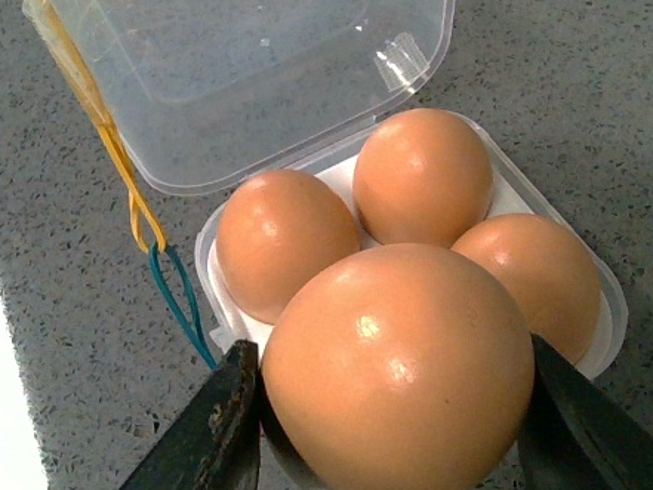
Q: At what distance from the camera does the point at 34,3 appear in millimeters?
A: 111
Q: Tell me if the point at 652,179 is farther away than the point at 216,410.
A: Yep
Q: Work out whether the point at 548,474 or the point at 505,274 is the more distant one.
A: point at 505,274
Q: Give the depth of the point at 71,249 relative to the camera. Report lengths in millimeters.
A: 231
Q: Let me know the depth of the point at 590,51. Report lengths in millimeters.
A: 253
